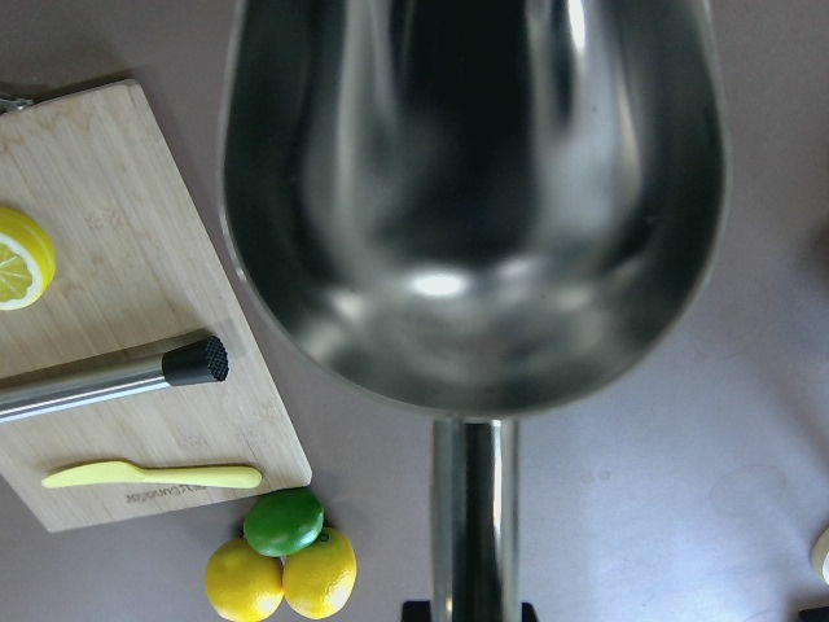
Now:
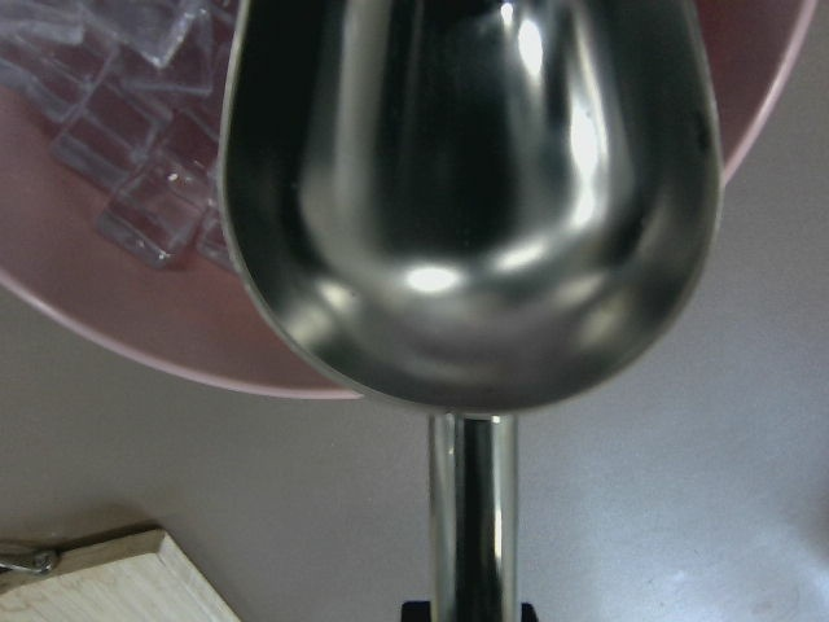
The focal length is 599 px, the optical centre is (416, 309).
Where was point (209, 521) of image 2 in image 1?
[182, 81]
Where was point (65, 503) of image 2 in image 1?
[49, 35]
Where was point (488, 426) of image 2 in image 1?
moved
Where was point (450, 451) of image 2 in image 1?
moved
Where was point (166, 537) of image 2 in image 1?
[140, 87]
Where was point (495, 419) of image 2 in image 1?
moved
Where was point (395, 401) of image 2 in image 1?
moved
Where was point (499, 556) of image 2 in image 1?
moved
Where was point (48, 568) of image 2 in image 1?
[27, 104]
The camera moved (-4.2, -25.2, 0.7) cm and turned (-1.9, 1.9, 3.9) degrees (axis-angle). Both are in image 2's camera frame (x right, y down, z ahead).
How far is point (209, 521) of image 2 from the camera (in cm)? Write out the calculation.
Same point in image 1: (182, 81)
Lens distortion: small
Without the rotation = (182, 81) rotated by (1.9, -1.9, -3.9) degrees = (139, 72)
Shift in y = 72 - 521 = -449 px
Pixels from centre = 72 - 309 = -237 px
Depth = (focal length · move down - pixels from centre · move ahead) / shift = (599 · (-25.2) - (-237) · 0.7) / (-449) = (-15094.8 - (-165.9)) / (-449) = -14928.9 / (-449) = 33.2 cm
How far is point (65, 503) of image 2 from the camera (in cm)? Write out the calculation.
Same point in image 1: (49, 35)
Lens distortion: small
Without the rotation = (49, 35) rotated by (1.9, -1.9, -3.9) degrees = (-4, 32)
Shift in y = 32 - 503 = -471 px
Pixels from centre = 32 - 309 = -277 px
Depth = (focal length · move down - pixels from centre · move ahead) / shift = (599 · (-25.2) - (-277) · 0.7) / (-471) = (-15094.8 - (-193.9)) / (-471) = -14900.9 / (-471) = 31.6 cm
